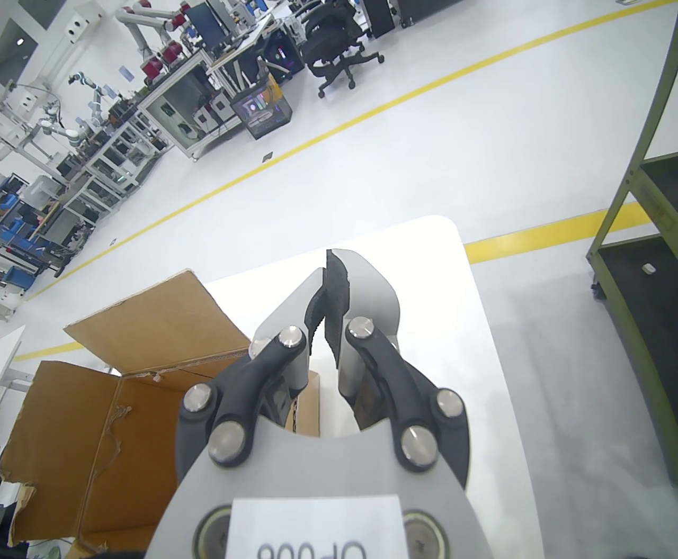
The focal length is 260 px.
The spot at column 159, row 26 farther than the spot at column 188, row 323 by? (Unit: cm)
231 centimeters.
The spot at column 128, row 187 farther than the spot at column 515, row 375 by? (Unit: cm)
345 centimeters.
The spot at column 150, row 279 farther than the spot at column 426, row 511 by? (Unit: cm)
225 centimeters.
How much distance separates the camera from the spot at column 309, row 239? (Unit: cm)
153 centimeters.
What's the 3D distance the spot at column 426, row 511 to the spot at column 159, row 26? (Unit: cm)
426 centimeters.
